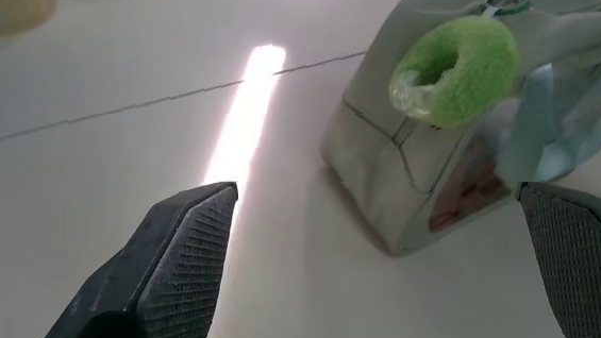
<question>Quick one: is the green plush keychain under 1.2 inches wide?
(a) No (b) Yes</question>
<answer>(a)</answer>
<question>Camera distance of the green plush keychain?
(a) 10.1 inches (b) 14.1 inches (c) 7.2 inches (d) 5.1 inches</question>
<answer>(c)</answer>
